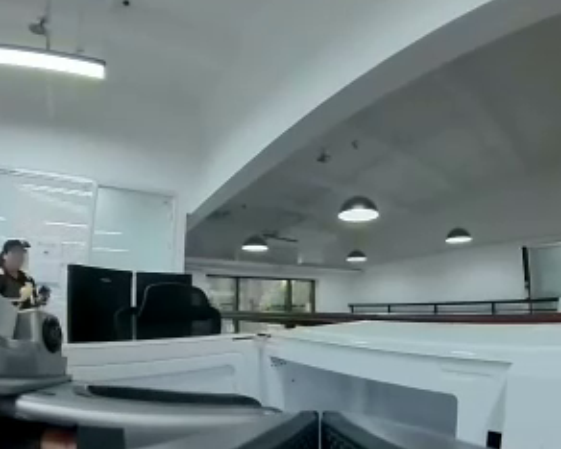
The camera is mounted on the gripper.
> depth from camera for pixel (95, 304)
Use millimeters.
approx. 1354 mm
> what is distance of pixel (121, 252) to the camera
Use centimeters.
approx. 312.8 cm
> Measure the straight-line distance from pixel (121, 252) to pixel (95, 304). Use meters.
approx. 1.960 m
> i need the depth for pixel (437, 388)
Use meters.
approx. 0.188 m
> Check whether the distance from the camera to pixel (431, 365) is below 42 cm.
yes
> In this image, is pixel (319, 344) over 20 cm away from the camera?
yes
